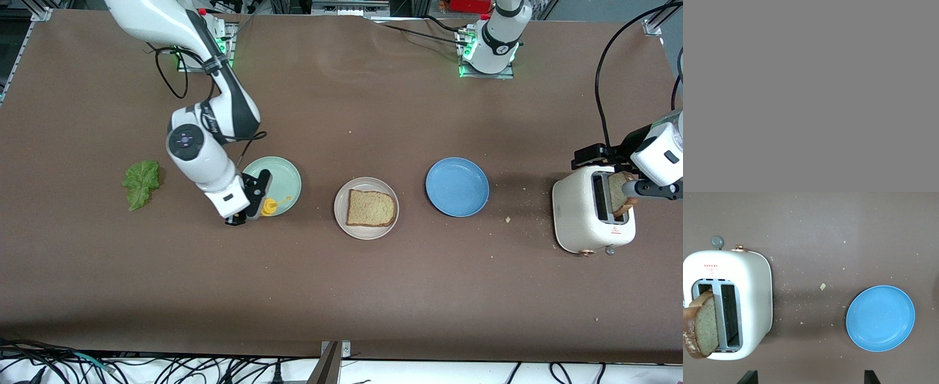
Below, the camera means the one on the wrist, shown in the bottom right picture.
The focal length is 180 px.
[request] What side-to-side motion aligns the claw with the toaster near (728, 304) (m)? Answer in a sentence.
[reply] Centering the tool tip on the toaster near (728, 304) calls for a sideways translation of 0.186 m to the left.
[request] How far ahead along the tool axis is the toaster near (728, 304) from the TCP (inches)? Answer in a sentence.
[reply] Projected onto the approach axis, the distance from the fingertips to the toaster near (728, 304) comes to 8.3 in.
